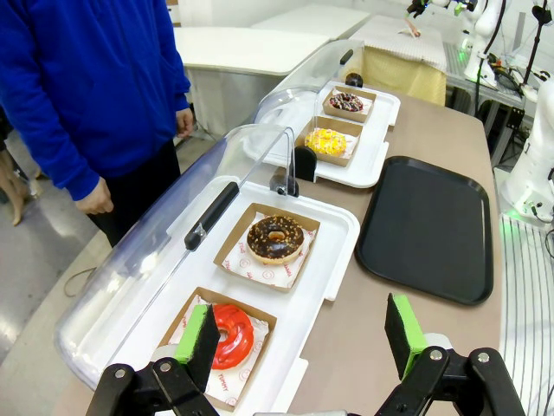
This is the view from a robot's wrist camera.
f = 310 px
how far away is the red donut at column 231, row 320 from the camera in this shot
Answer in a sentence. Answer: Along the camera's viewing axis, the red donut at column 231, row 320 is 399 millimetres out.
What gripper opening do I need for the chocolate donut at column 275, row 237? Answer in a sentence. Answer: The chocolate donut at column 275, row 237 has a width of 92 millimetres.
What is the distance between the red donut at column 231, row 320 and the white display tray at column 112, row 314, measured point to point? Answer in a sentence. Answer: The 3D distance between the red donut at column 231, row 320 and the white display tray at column 112, row 314 comes to 195 millimetres.
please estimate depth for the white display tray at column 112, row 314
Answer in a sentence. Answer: From where the picture was taken, the white display tray at column 112, row 314 is about 423 millimetres away.
